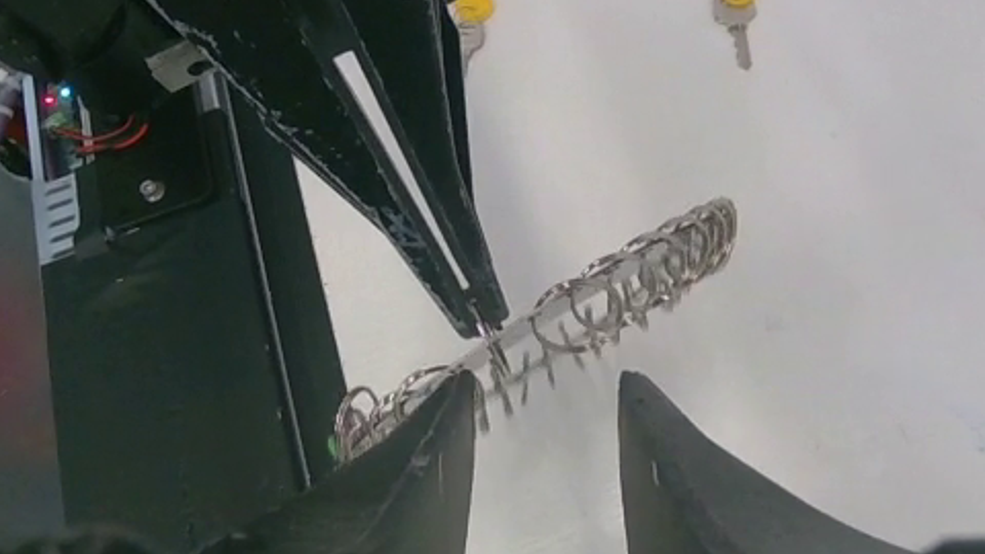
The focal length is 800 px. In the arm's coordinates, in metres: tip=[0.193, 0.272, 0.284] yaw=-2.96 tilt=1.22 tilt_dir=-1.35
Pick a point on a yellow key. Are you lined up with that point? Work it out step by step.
Yellow key: at (479, 5)
Where the gripper would land, going straight down: (602, 514)
Gap right in the picture: about -0.071 m
Gap up in the picture: about 0.312 m
Picture right, in the arm's axes = (cos(yaw), sin(yaw)) = (cos(-2.96), sin(-2.96)) = (-0.984, -0.181)
Picture up, in the arm's axes = (-sin(yaw), cos(yaw)) = (0.181, -0.984)
Move = gap right * picture right + gap up * picture up = -0.071 * (-0.984, -0.181) + 0.312 * (0.181, -0.984) = (0.126, -0.294) m
Target = tip + move = (0.193, 0.272) + (0.126, -0.294) = (0.319, -0.022) m
Distance to move = sqrt(0.126^2 + (-0.294)^2) = 0.320 m
Lined up (within 0.02 m)? 0.320 >= 0.02, so no
